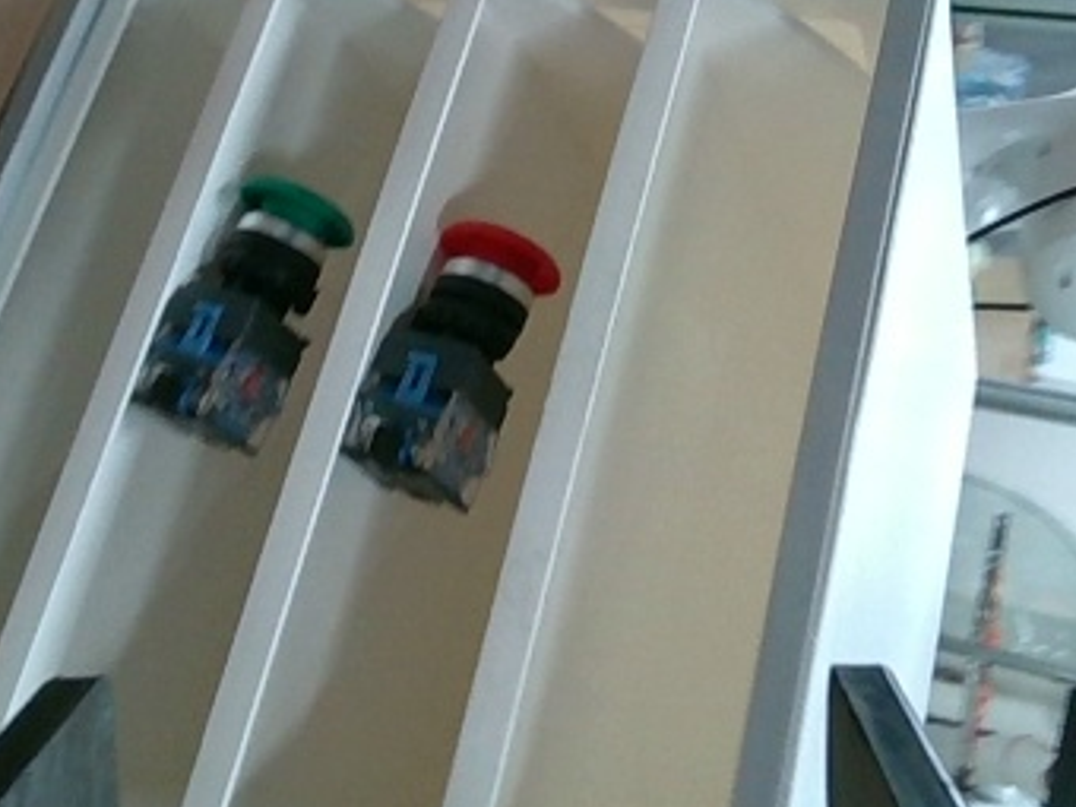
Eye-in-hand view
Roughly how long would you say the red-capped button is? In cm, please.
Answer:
7.9 cm.
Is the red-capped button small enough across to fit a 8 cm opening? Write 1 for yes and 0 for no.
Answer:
1
